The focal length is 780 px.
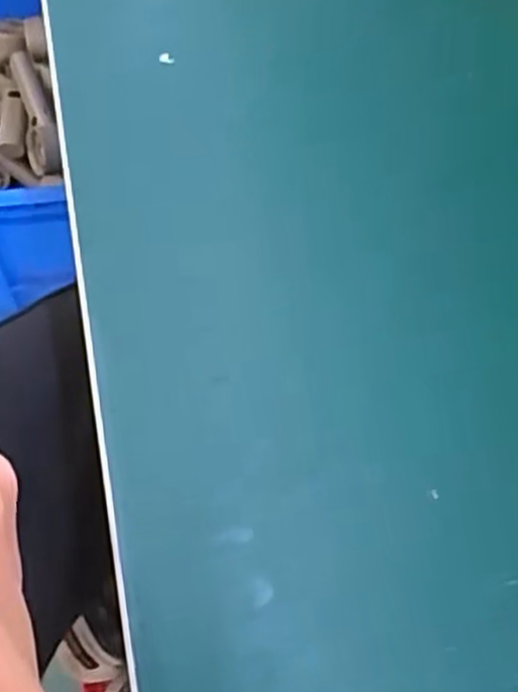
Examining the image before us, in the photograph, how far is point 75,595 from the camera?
0.411 metres

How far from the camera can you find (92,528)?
1.330ft

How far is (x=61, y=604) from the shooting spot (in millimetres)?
409

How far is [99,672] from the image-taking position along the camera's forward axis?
65.8 centimetres
